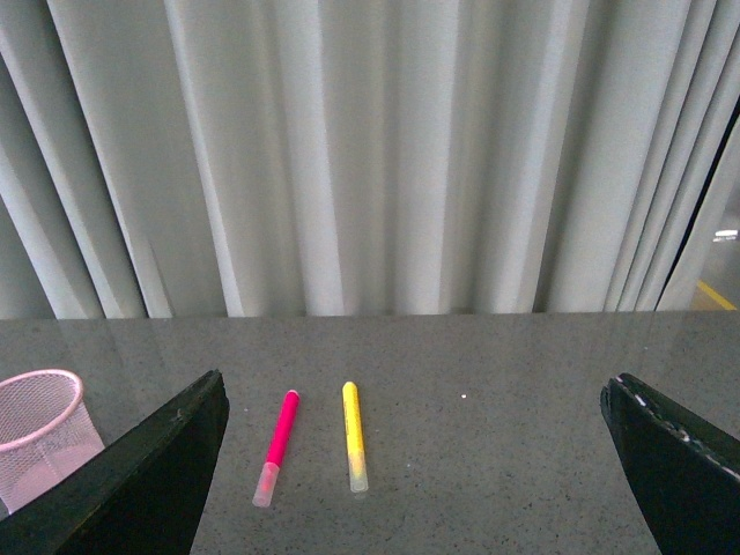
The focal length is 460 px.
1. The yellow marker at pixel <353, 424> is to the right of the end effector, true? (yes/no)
No.
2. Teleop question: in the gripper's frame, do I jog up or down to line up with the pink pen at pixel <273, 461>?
In gripper coordinates, pointing straight at the pink pen at pixel <273, 461> requires the gripper to move down.
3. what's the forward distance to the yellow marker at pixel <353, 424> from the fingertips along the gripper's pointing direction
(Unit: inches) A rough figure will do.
The fingertips would come level with the yellow marker at pixel <353, 424> after a forward move of 10 in.
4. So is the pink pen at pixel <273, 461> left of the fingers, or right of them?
To reach the pink pen at pixel <273, 461>, the hand has to go left.
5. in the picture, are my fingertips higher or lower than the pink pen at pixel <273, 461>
The fingertips are higher in the picture.
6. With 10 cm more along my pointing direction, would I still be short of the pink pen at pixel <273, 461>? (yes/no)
Yes.
